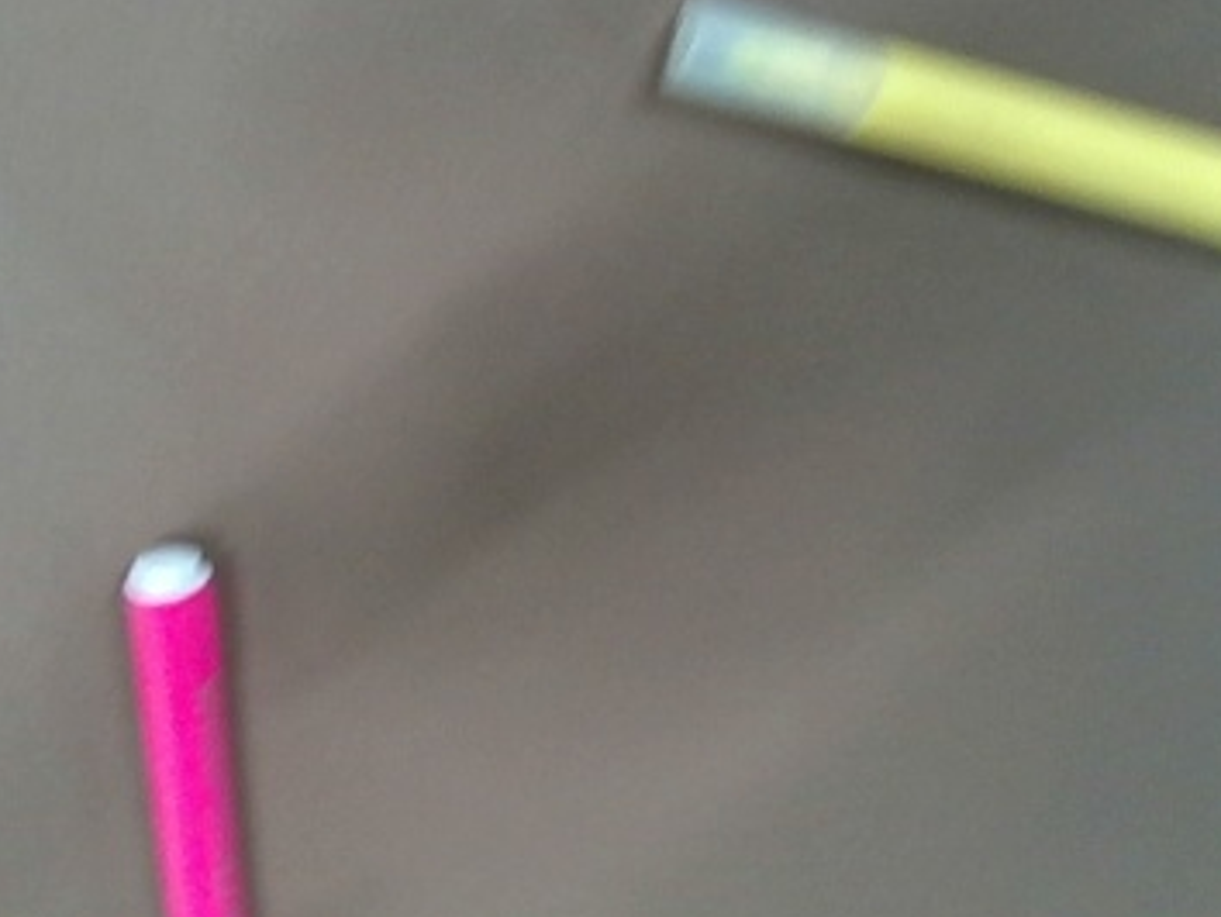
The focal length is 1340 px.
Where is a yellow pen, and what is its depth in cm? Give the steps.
Position in the image: (891, 94)
Edge pixels: (985, 180), (1014, 74)
Apparent size = sqrt((1014 - 985)**2 + (180 - 74)**2) = 110 px
Real size ~ 2.1 cm
Distance from the camera = focal length * real size / apparent size = 1340 * 2.1 / 110 = 25.6 cm
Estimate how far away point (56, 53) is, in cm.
22.1
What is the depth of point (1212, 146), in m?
0.251
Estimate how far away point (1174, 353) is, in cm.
26.7
